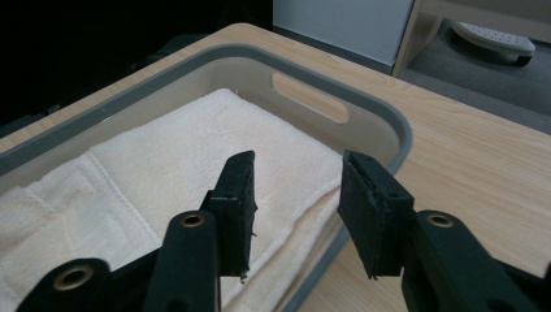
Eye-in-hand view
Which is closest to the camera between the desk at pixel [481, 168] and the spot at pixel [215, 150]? The spot at pixel [215, 150]
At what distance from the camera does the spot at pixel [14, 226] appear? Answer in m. 0.172 m
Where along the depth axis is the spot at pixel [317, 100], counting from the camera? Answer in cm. 29.1 cm
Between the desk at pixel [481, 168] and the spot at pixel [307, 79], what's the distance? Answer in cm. 19.1 cm
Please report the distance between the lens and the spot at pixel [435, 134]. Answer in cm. 30.0 cm
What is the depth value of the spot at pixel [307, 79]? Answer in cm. 22.7 cm
